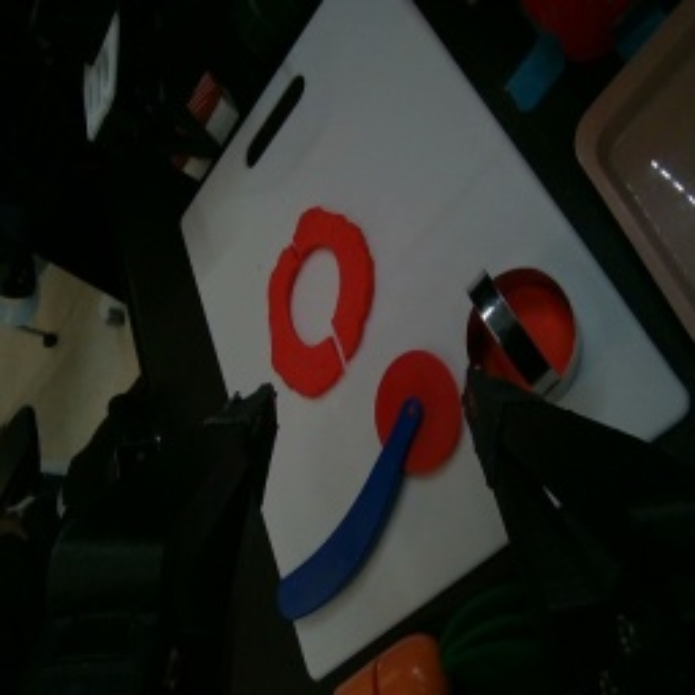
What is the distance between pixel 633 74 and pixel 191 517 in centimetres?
27.0

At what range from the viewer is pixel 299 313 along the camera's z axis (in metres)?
0.347

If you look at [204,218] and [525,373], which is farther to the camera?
[204,218]

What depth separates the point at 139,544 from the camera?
0.071 metres

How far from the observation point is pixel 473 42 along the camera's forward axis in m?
0.297

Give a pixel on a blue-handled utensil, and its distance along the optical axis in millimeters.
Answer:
(340,557), 287 millimeters

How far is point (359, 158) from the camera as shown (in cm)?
33.5

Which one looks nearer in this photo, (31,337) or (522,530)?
(522,530)

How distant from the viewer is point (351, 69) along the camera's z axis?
354 millimetres

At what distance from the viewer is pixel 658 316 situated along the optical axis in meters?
0.216

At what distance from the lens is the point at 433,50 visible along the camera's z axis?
31.3 centimetres

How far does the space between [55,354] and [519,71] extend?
2.491 metres

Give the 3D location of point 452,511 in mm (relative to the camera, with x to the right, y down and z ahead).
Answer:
(62, 76, 261)

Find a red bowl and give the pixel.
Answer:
(522,324)

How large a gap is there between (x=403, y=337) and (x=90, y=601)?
0.240m

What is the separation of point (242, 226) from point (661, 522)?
0.381 meters

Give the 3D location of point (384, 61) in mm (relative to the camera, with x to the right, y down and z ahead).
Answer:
(27, -170, 336)

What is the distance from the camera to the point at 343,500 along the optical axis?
0.995ft

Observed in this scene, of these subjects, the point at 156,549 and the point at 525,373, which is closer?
the point at 156,549
